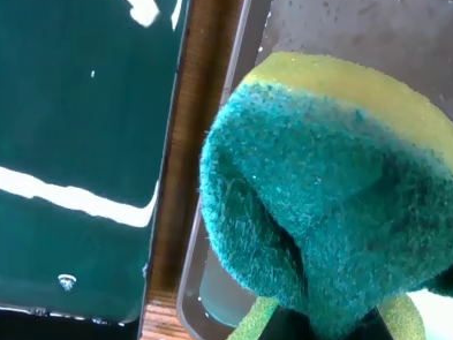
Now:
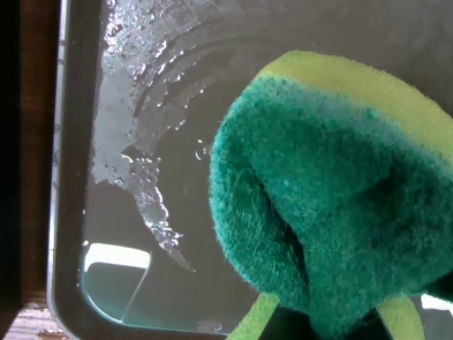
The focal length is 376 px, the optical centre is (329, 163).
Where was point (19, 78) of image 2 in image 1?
[174, 112]
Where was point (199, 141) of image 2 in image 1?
hidden
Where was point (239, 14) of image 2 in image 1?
[379, 65]
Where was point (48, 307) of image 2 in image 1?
[173, 307]
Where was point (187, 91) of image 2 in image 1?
hidden
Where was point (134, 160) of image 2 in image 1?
hidden
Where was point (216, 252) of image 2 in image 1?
hidden
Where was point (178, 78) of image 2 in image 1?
hidden
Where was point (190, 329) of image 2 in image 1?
hidden
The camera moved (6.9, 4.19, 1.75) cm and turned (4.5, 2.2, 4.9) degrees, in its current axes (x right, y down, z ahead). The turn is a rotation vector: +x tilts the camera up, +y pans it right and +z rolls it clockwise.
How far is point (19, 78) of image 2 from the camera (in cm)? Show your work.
Match in image 1: (174, 112)
Lens distortion: too large to triangulate
Depth: about 20.5 cm
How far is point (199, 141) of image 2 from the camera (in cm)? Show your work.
Match in image 1: hidden, so can't triangulate
Depth: about 23.3 cm
